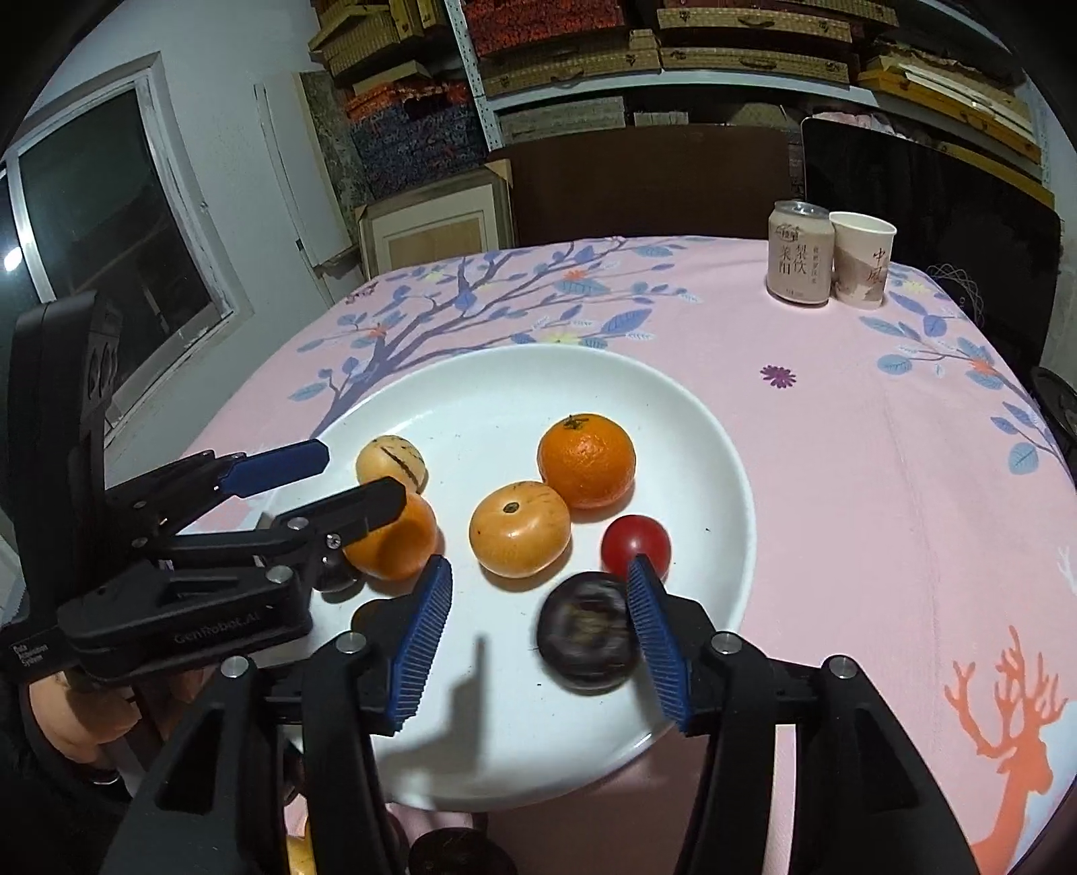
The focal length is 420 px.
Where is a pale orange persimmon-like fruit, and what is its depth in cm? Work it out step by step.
Pixel: (519, 528)
Edge pixels: (474, 555), (566, 504)
Apparent size = sqrt((566 - 474)^2 + (555 - 504)^2) = 105 px
True size: about 4.5 cm
Distance = focal length * true size / apparent size = 420 * 4.5 / 105 = 18.0 cm
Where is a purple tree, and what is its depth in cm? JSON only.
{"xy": [464, 301], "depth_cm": 44.4}
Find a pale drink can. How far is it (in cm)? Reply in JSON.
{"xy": [801, 250], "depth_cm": 27.4}
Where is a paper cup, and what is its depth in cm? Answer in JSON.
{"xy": [861, 259], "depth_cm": 25.7}
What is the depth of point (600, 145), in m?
0.928
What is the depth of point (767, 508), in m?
0.185
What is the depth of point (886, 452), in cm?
18.3
